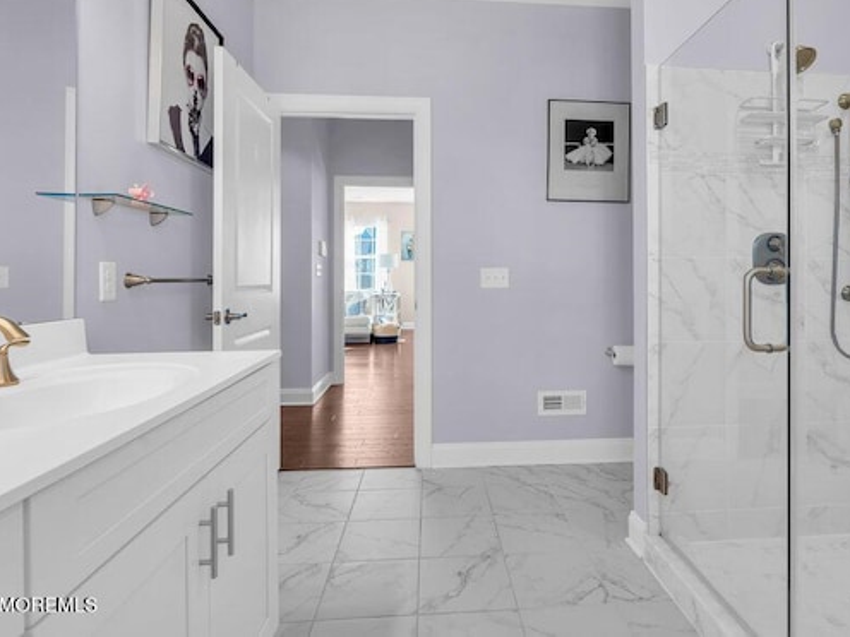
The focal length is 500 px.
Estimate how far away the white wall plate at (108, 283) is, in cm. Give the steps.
Edge pixels: (107, 261), (107, 301)
Real span ≈ 12.4 cm
Span in the image = 301 − 261 = 40 px
Depth = focal length × real span ÷ span in the image = 500 × 12.4 ÷ 40 = 155.0 cm
